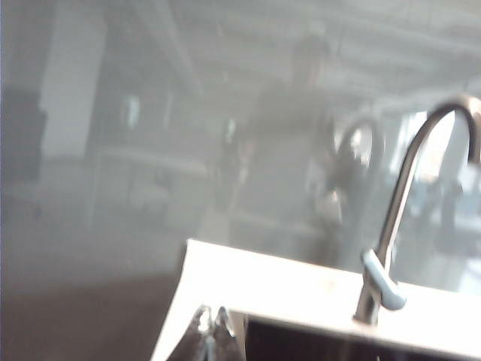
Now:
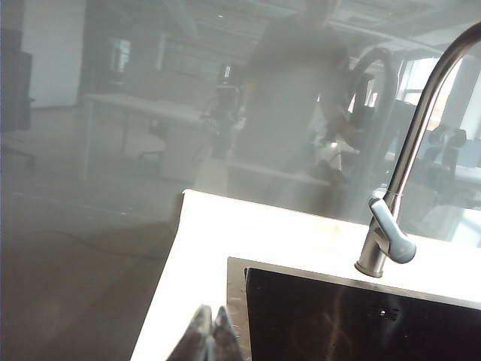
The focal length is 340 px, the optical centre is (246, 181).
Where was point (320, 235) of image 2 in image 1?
[320, 285]
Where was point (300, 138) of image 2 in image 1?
[298, 189]
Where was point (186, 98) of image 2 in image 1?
[190, 152]
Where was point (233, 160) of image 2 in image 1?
[234, 210]
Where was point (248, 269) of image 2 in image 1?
[247, 323]
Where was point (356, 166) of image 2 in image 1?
[353, 217]
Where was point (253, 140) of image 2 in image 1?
[254, 191]
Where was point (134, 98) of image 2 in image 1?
[141, 152]
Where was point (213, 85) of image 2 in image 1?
[216, 139]
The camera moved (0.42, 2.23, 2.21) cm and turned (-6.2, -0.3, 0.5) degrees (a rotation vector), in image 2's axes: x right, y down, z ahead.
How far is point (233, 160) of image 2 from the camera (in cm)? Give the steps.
Same point in image 1: (234, 210)
Lens distortion: small
Corrected for the turn = (234, 210) rotated by (6.2, 0.3, -0.5) degrees = (236, 173)
Parallax in y = 173 - 160 = 13 px
Pixels from centre = 173 - 181 = -8 px
Depth = (focal length * move down - pixels from centre * move ahead) / parallax = (340 * 2.23 - (-8) * 2.21) / 13 = (758.2 - (-17.68)) / 13 = 775.88 / 13 = 59.7 cm
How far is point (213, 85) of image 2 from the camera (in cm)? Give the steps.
Same point in image 1: (216, 139)
Lens distortion: small
Corrected for the turn = (216, 139) rotated by (6.2, 0.3, -0.5) degrees = (217, 101)
Parallax in y = 101 - 85 = 16 px
Pixels from centre = 101 - 181 = -80 px
Depth = (focal length * move down - pixels from centre * move ahead) / parallax = (340 * 2.23 - (-80) * 2.21) / 16 = (758.2 - (-176.8)) / 16 = 935 / 16 = 58.4 cm
